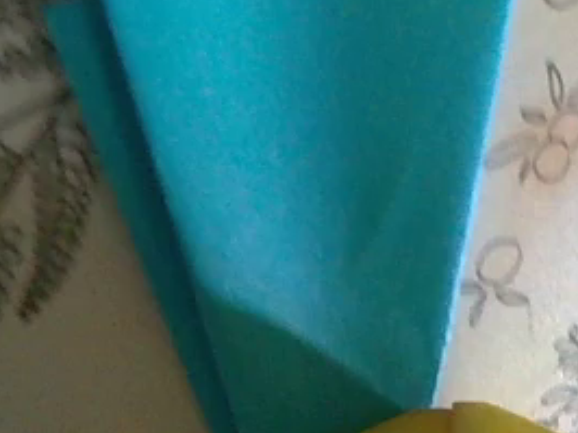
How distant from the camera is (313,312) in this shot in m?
0.083

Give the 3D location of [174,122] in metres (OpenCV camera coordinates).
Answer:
(-0.009, -0.008, 0.073)

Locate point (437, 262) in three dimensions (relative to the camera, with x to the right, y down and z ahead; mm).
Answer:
(15, 5, 86)

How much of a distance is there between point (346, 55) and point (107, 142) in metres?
0.022

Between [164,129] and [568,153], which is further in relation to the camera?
[568,153]

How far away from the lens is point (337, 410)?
87mm

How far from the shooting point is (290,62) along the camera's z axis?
0.242 feet

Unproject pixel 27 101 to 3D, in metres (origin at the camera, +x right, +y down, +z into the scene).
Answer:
(-0.020, -0.009, 0.070)

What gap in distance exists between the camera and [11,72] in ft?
0.226

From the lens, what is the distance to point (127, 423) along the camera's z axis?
8.2cm

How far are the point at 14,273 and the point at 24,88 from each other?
0.015 meters

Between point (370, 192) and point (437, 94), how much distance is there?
0.011 meters

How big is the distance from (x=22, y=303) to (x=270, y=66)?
28 mm

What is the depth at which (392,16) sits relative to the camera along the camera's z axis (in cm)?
7.6

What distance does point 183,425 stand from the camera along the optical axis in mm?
84

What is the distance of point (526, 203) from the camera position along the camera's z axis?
0.092 m

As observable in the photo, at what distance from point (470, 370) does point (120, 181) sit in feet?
0.150

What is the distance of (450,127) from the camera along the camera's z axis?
8.2 cm

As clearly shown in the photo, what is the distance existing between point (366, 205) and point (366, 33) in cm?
1.6
